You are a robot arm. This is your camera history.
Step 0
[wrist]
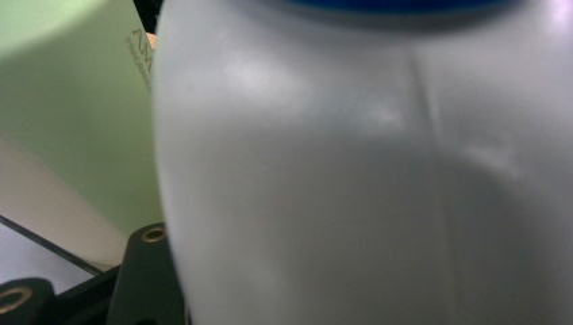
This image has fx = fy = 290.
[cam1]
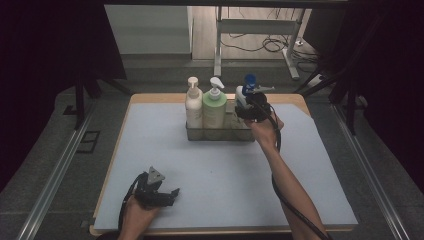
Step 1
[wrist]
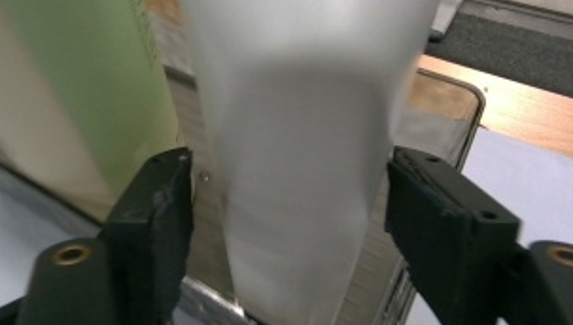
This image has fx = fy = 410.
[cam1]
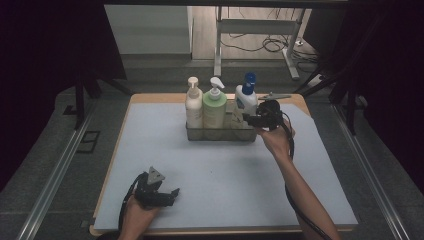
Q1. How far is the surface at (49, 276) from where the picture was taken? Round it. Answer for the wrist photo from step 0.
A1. 21 cm

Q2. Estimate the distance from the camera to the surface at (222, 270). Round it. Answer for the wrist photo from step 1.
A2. 23 cm

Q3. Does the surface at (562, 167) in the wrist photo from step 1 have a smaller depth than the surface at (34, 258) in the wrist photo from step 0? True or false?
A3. False

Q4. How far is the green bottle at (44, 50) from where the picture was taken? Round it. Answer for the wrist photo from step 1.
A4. 12 cm

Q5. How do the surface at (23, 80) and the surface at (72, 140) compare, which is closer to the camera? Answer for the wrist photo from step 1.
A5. The surface at (23, 80)

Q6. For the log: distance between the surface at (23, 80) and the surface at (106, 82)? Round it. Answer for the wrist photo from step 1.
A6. 3 cm

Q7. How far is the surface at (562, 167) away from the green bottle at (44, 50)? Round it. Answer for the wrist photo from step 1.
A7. 30 cm

